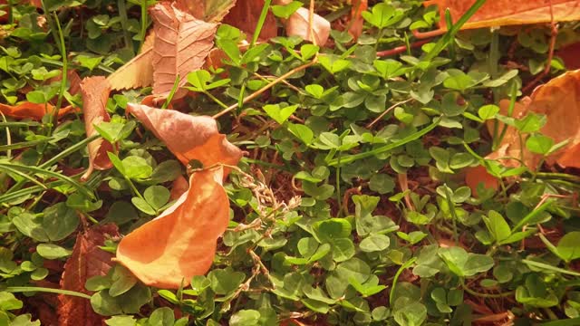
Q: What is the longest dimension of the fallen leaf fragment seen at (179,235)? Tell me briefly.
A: Best guess, 5.7 cm.
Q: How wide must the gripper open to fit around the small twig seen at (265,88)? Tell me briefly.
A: About 0.2 cm, judging by the image.
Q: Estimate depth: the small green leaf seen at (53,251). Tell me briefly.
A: Estimated at 37.9 cm.
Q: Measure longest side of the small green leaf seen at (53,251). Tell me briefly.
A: Estimated 1.5 cm.
